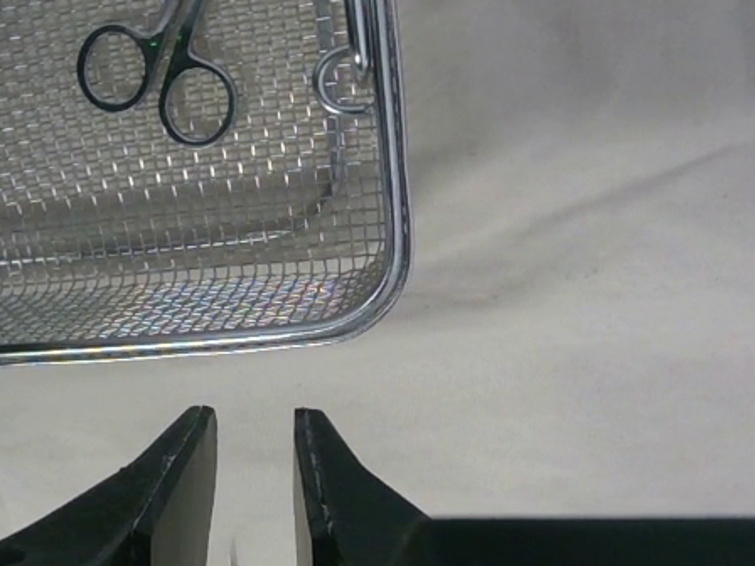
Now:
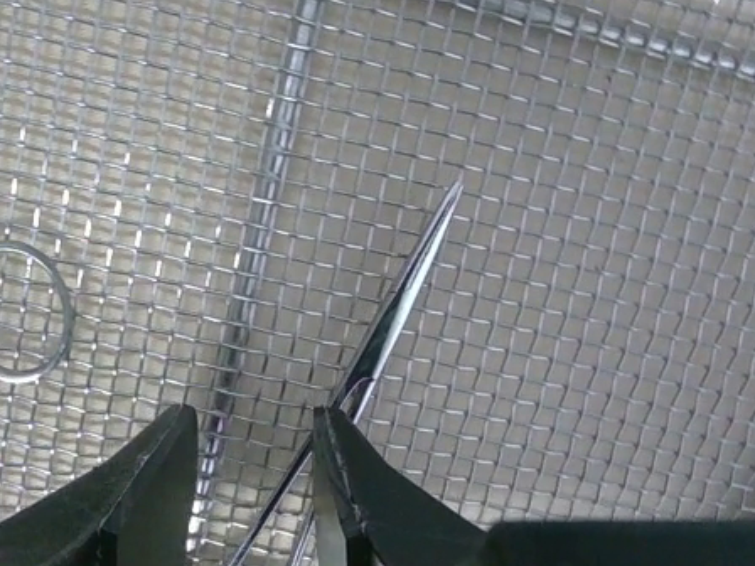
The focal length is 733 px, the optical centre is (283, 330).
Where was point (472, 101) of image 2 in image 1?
out of view
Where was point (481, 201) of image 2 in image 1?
out of view
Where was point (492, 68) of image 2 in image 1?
out of view
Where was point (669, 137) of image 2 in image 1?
out of view
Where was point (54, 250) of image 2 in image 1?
out of view
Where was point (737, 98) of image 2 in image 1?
out of view
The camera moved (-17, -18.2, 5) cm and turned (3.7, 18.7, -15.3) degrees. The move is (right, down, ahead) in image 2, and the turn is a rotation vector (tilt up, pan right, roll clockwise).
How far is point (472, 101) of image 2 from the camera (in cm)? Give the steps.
Same point in image 1: out of view, so can't triangulate
Depth by eye ≈ 15.0 cm
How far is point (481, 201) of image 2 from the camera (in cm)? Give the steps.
Same point in image 1: out of view, so can't triangulate
Depth by eye ≈ 15.4 cm
